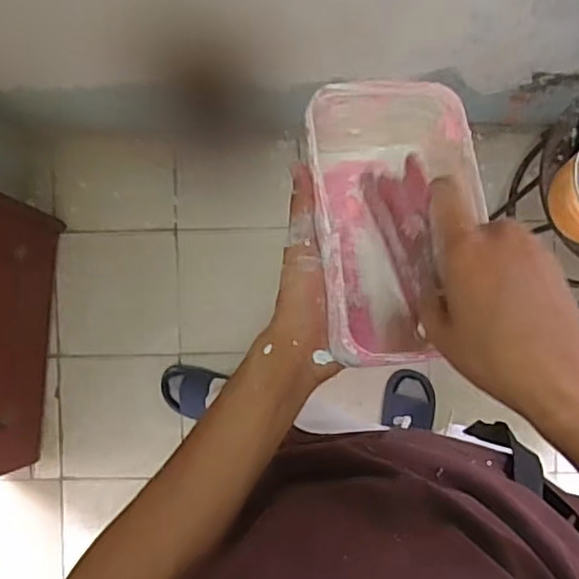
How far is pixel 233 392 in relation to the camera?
43.7 centimetres

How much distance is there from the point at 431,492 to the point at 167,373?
1188 mm

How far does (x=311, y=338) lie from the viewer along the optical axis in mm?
448

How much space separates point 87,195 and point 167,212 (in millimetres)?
193

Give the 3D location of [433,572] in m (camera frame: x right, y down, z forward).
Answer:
(0.082, 0.161, 0.335)

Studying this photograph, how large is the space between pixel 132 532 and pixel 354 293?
224 millimetres

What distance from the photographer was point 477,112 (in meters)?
1.556

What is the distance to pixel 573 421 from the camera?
0.302m

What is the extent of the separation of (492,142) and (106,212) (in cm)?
96.4

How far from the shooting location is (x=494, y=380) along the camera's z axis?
1.048 feet

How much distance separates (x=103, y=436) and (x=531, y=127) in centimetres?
126.8

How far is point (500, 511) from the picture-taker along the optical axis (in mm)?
411

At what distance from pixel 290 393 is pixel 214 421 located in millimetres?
57

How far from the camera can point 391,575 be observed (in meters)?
0.331

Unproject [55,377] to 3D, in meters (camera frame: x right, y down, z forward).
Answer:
(-0.564, 0.229, 1.584)

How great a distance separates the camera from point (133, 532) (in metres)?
0.391

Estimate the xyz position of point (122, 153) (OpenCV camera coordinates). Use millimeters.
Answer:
(-391, -308, 1610)

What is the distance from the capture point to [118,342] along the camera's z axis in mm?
1592
